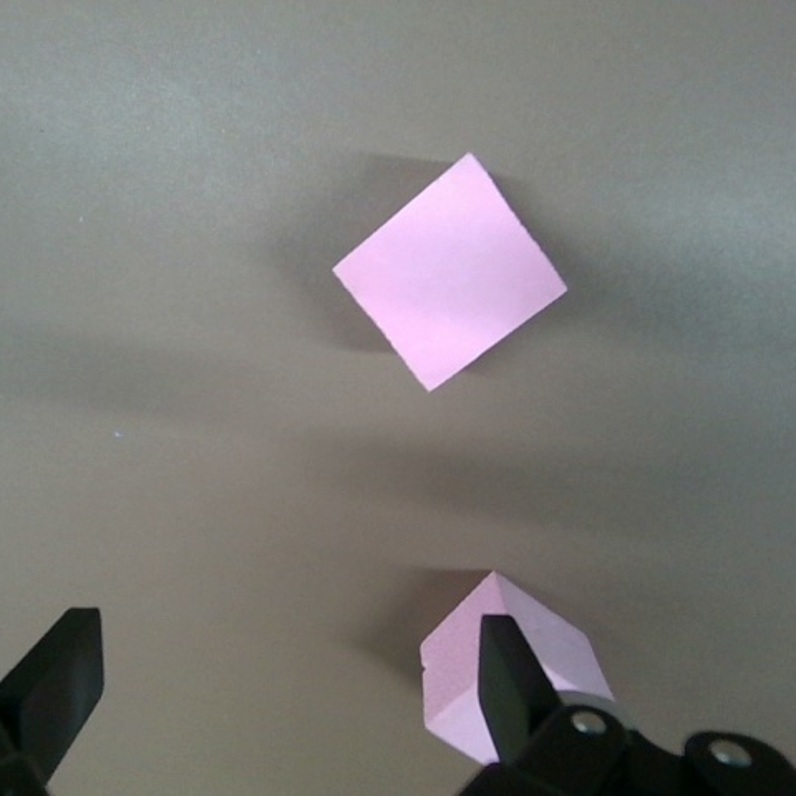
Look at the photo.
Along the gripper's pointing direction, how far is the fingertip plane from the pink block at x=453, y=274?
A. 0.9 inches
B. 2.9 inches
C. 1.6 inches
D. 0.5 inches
B
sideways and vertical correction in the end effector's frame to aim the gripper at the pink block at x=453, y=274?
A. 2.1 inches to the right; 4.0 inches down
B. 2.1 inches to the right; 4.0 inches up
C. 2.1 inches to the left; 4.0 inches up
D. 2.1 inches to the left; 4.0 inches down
B
